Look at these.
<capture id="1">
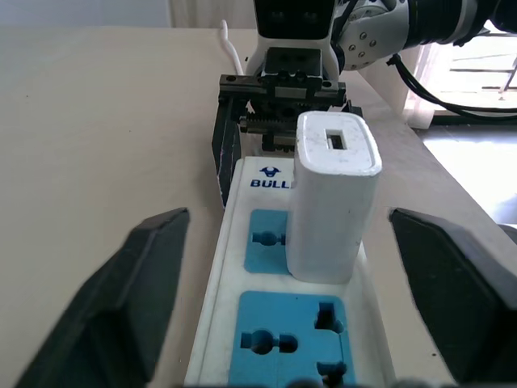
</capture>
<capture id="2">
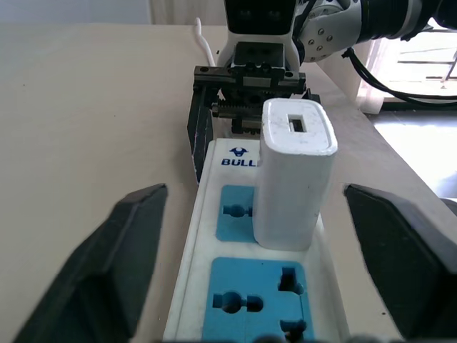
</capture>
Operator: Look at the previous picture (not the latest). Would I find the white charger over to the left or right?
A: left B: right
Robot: B: right
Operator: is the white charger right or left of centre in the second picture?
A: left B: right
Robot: B: right
